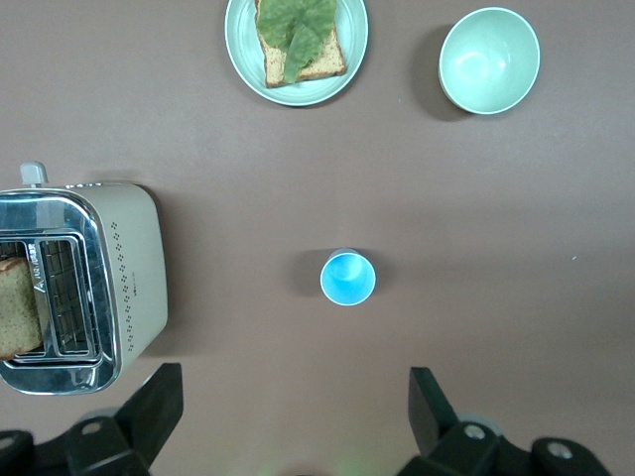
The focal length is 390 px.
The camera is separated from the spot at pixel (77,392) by 46.4 cm.
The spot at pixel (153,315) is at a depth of 55.3 cm.
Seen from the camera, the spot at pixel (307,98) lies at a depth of 55.7 cm.
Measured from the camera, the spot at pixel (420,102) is 57.0 cm away.
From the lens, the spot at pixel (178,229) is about 60.5 cm away.
